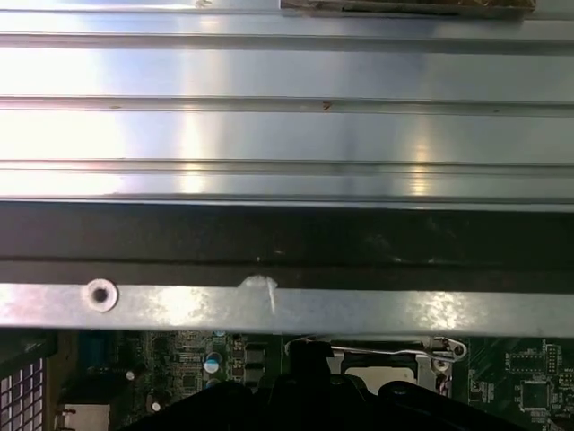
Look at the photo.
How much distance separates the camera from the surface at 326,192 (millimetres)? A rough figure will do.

234 mm from the camera.

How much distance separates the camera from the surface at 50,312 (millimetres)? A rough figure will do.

52 mm from the camera.

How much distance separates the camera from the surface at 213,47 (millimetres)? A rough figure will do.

225 mm from the camera.

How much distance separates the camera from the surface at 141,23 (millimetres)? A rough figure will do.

224 mm from the camera.

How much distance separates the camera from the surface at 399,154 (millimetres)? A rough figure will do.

233 mm from the camera.

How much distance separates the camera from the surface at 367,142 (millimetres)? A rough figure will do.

233 mm from the camera.

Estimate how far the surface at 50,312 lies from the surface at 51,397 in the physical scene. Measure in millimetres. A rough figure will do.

Roughly 157 mm.

